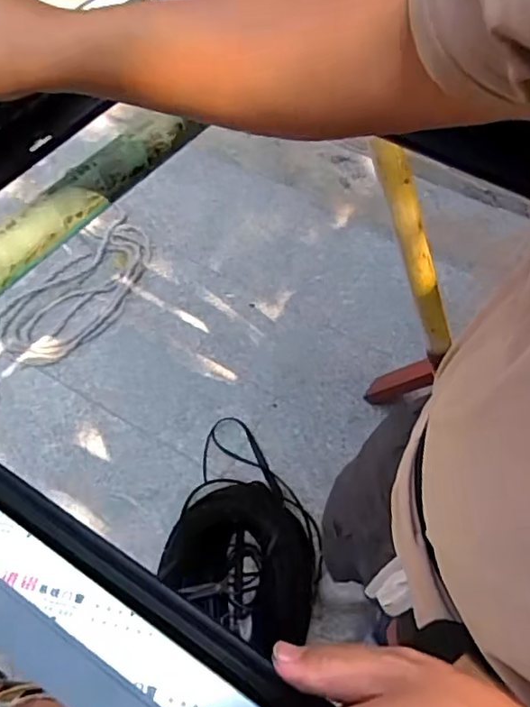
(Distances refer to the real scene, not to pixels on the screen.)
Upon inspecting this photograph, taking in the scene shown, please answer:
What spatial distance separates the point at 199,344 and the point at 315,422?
1.450 ft

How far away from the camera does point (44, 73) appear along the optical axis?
38.2 centimetres

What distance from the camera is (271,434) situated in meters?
1.61

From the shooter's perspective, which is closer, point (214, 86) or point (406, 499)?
point (214, 86)

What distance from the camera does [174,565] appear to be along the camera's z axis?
1324 mm

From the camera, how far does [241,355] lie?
1.76m

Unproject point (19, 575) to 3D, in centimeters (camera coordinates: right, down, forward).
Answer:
(-13.2, 11.9, 31.0)

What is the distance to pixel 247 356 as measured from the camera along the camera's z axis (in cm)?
175.8

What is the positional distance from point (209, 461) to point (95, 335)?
21.96 inches

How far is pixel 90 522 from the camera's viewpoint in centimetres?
147.8

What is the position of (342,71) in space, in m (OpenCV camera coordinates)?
(0.051, -0.185, 0.377)

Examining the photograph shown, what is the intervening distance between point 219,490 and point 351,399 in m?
0.48

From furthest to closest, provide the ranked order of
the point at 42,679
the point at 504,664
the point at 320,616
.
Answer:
the point at 320,616
the point at 504,664
the point at 42,679

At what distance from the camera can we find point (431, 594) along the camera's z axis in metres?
0.41

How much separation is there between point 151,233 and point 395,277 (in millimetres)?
861

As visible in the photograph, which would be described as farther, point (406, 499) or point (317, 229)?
point (317, 229)

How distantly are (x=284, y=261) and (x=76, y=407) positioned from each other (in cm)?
82.4

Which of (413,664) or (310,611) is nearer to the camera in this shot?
(413,664)

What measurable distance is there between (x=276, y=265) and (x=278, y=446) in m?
0.66

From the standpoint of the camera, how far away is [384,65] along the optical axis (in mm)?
369

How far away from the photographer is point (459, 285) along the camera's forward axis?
1.93m

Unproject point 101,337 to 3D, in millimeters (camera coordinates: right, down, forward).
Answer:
(-507, -48, 1789)

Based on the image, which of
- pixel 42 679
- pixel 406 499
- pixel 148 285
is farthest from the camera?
pixel 148 285
